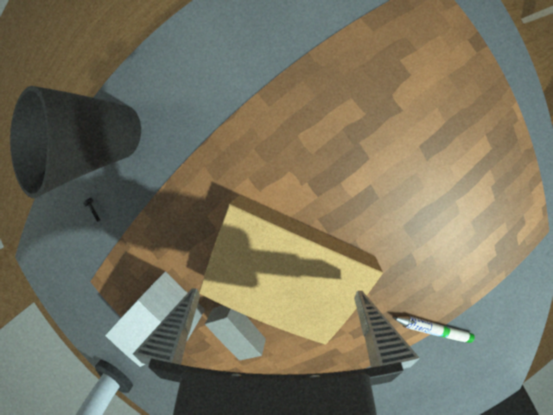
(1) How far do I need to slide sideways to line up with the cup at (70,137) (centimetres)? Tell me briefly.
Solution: Something like 11.9 centimeters left.
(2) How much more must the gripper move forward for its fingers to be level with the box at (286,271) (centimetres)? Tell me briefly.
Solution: Approx. 2.2 centimeters.
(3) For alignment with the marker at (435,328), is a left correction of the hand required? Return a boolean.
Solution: False
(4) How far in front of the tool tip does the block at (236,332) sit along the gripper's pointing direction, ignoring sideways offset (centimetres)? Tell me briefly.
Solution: Approximately 1.2 centimeters.
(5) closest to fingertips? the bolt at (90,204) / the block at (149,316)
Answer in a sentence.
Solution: The block is the closer one.
